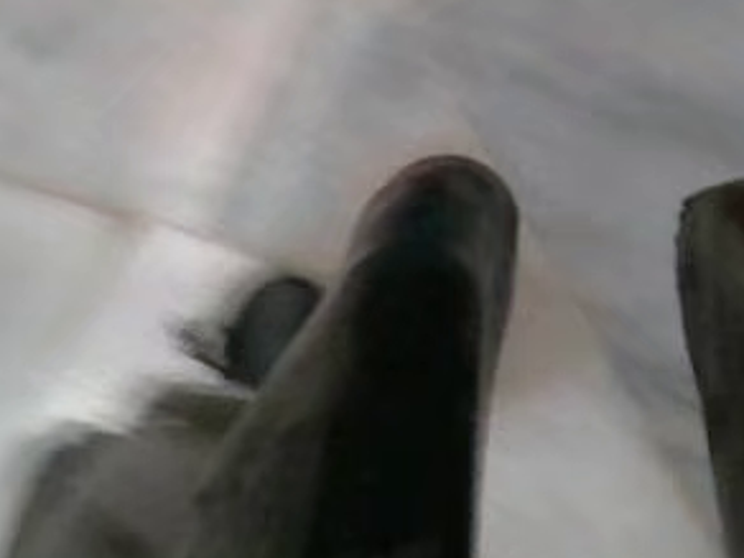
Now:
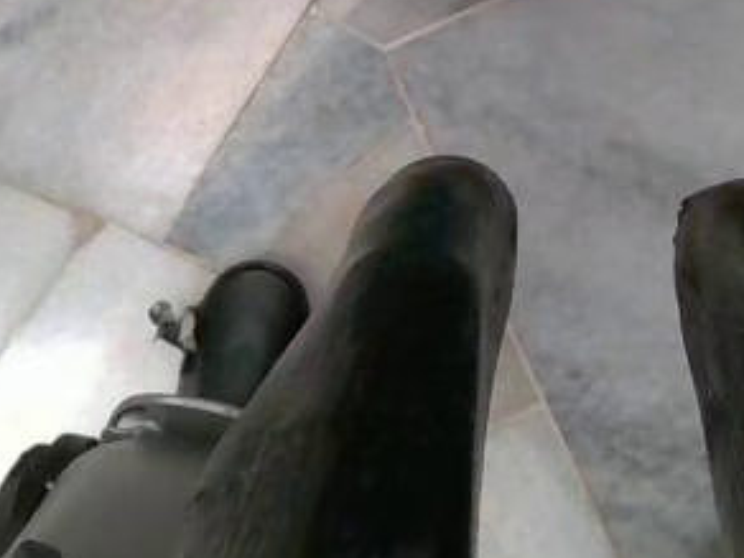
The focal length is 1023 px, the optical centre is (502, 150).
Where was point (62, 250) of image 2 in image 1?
[110, 255]
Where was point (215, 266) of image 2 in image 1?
[262, 254]
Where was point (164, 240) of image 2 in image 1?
[211, 235]
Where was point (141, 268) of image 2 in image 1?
[190, 265]
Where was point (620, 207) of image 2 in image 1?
[656, 152]
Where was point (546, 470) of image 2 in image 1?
[614, 423]
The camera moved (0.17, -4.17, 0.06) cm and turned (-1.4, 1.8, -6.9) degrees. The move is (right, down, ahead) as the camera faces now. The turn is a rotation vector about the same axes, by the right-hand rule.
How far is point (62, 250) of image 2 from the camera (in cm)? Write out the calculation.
Same point in image 1: (110, 255)
Lens distortion: small
Without the rotation = (110, 255) rotated by (1.4, -1.8, 6.9) degrees = (65, 181)
Parallax in y = 181 − 250 = -69 px
Pixels from centre = 181 − 150 = 31 px
Depth = (focal length × move down − pixels from centre × move ahead) / parallax = (1023 × (-4.17) − 31 × 0.06) / (-69) = (-4265.91 − 1.86) / (-69) = -4267.77 / (-69) = 61.9 cm
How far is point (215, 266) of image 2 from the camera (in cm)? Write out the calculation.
Same point in image 1: (262, 254)
Lens distortion: small
Without the rotation = (262, 254) rotated by (1.4, -1.8, 6.9) degrees = (219, 198)
Parallax in y = 198 − 266 = -68 px
Pixels from centre = 198 − 150 = 48 px
Depth = (focal length × move down − pixels from centre × move ahead) / parallax = (1023 × (-4.17) − 48 × 0.06) / (-68) = (-4265.91 − 2.88) / (-68) = -4268.79 / (-68) = 62.8 cm
